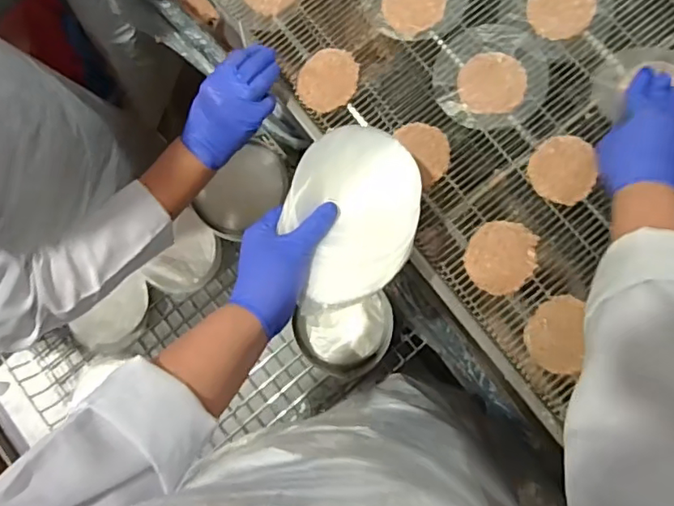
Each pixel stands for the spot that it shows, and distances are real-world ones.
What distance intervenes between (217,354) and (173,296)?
18.53 inches

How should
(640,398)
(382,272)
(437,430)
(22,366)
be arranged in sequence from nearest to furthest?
(640,398) < (382,272) < (437,430) < (22,366)

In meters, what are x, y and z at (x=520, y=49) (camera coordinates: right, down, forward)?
(0.205, -0.227, 0.607)

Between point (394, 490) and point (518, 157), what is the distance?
420 mm

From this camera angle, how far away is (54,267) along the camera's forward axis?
572 millimetres

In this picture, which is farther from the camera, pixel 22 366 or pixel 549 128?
pixel 22 366

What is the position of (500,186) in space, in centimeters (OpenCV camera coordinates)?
(17.5, -7.3, 60.7)

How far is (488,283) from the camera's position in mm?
597

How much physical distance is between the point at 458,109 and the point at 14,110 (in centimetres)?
49.7

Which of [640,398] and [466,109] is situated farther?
[466,109]

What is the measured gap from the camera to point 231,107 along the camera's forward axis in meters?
0.576

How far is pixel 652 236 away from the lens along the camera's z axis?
0.456 m

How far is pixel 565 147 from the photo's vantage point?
60.0cm

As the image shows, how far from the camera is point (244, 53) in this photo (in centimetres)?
58.3

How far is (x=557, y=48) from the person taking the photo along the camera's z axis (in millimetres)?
607

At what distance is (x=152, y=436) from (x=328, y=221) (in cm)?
22.8

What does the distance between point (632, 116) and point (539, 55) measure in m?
0.116

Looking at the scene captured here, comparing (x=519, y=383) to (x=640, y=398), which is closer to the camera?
(x=640, y=398)

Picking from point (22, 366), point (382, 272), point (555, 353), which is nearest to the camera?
point (382, 272)

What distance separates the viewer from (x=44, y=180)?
691 millimetres

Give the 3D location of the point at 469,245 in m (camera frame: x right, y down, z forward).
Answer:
(0.139, -0.011, 0.603)

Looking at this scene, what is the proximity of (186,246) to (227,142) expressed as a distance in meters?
0.288

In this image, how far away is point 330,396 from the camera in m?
0.875
